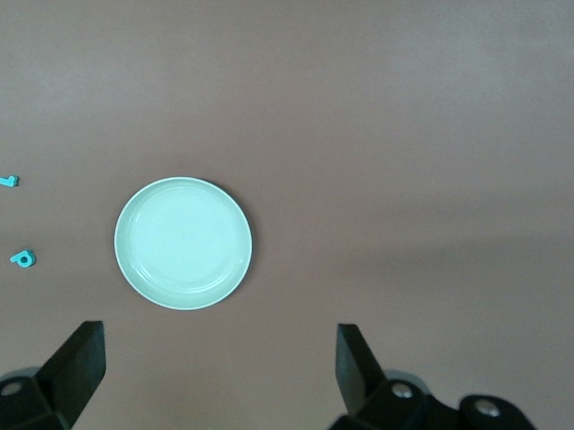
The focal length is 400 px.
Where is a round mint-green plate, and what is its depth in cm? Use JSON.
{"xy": [183, 240], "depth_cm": 58.6}
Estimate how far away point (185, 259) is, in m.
0.590
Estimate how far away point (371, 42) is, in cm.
53.4
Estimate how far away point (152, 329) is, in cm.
61.7
